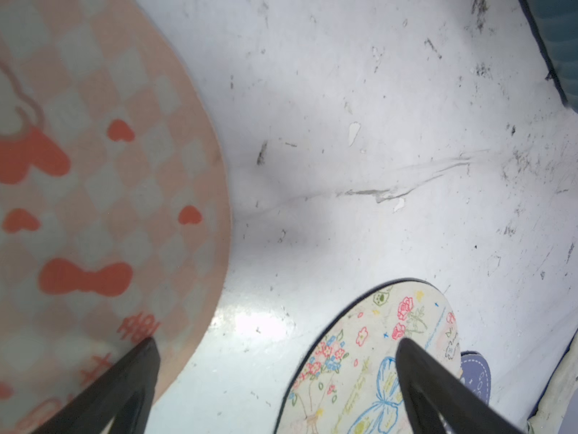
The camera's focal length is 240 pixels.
The actual distance between the spot at pixel (149, 184) and the spot at pixel (247, 145) is close to 39 mm.
Measured from the camera, the closer of the spot at pixel (247, 145) and the spot at pixel (57, 252) is the spot at pixel (57, 252).
Comparing the spot at pixel (238, 295) with the spot at pixel (61, 322), the object at greater depth is the spot at pixel (238, 295).
